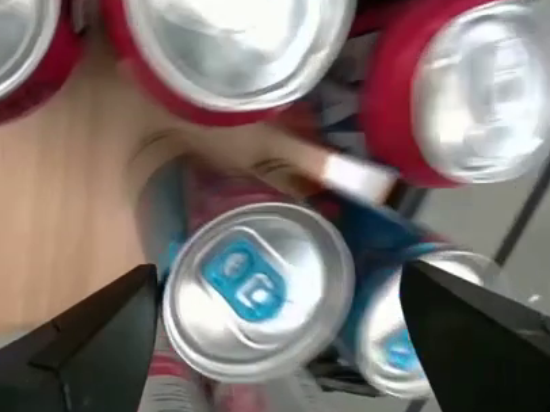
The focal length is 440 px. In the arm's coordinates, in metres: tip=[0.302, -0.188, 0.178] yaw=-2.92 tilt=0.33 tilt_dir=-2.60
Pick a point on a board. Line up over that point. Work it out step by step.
Board: at (31, 202)
Going straight down, the gripper lands at: (269, 284)
Gap right in the image ≈ -0.071 m
Gap up in the image ≈ -0.005 m (as if seen from straight overhead; perspective puts the point's pixel above the landing spot)
Image right, in the arm's axes = (cos(yaw), sin(yaw)) = (cos(-2.92), sin(-2.92)) = (-0.976, -0.220)
Image up, in the arm's axes = (-sin(yaw), cos(yaw)) = (0.220, -0.976)
Move = gap right * image right + gap up * image up = -0.071 * (-0.976, -0.220) + (-0.005) * (0.220, -0.976) = (0.068, 0.020) m
New position = tip + move = (0.302, -0.188) + (0.068, 0.020) = (0.370, -0.168) m
Length of the move = sqrt(0.068^2 + 0.020^2) = 0.071 m
Lined up before moving (within 0.02 m)? 0.071 >= 0.02, so no
